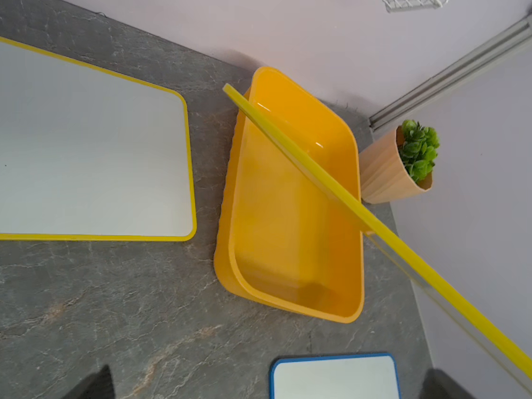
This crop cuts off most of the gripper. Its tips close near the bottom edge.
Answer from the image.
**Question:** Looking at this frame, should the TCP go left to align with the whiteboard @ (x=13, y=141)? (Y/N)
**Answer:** Y

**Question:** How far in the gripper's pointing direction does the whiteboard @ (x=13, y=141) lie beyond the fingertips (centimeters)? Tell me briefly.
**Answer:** 25.9 centimeters more.

